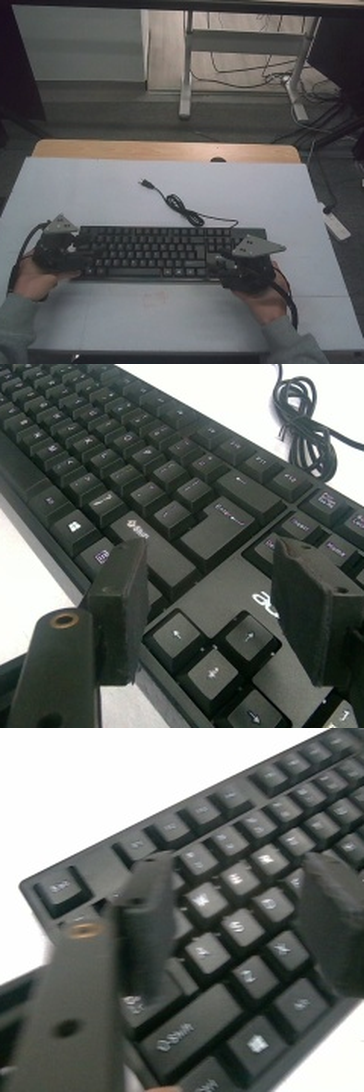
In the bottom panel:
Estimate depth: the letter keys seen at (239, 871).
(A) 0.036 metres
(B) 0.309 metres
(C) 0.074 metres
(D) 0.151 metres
D
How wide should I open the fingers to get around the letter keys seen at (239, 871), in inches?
0.5 inches.
